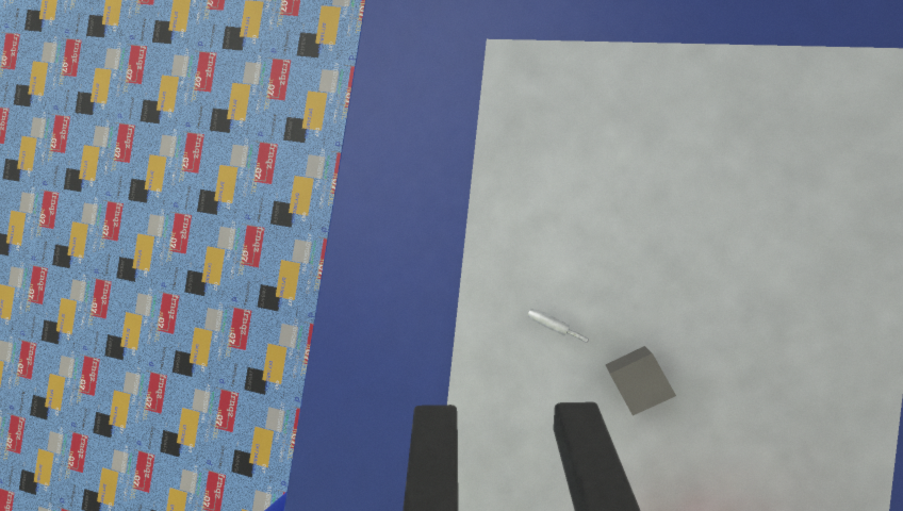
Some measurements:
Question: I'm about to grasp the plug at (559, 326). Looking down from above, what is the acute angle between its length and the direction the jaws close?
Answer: Around 27 degrees

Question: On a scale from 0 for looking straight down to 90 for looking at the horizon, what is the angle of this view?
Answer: Around 12 degrees

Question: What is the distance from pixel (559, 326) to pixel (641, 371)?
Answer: Around 3 in

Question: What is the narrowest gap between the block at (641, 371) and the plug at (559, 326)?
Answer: Around 1 in

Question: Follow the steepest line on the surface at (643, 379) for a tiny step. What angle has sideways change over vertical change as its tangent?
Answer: Around 90 degrees

